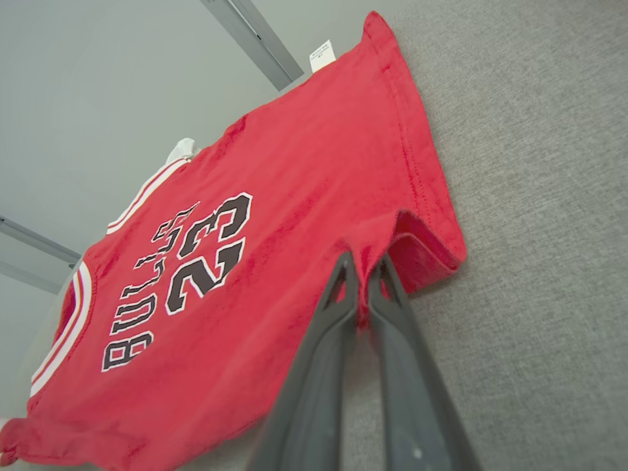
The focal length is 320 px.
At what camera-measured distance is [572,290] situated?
0.101m

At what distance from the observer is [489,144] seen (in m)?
0.148

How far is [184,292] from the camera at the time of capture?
24.3cm

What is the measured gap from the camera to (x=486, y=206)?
0.134m

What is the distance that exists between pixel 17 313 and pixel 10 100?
52.1 centimetres

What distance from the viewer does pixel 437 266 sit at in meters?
0.126

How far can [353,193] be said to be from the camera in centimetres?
18.0

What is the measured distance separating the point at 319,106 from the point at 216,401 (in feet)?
0.715

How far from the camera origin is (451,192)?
0.148m

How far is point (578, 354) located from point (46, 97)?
3.352 ft

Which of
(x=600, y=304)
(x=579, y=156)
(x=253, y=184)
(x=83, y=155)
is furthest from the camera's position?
(x=83, y=155)

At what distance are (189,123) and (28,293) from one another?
0.628 m

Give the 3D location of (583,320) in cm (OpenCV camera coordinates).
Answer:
(8.8, 2.8, 9.5)

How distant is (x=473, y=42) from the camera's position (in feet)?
0.641

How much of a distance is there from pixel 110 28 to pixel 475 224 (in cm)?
80.2

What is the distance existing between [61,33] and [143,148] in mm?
278

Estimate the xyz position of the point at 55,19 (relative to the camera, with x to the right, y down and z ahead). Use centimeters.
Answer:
(-49.6, -41.6, 64.1)

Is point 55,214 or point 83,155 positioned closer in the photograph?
point 83,155

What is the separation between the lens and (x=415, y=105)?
18.5 centimetres

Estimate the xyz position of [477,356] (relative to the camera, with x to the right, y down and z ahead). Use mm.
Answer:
(60, 44, 111)

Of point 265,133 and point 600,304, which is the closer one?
point 600,304

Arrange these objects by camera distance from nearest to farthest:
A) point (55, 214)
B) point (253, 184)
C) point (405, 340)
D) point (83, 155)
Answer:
point (405, 340) → point (253, 184) → point (83, 155) → point (55, 214)

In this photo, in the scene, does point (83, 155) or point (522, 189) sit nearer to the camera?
point (522, 189)
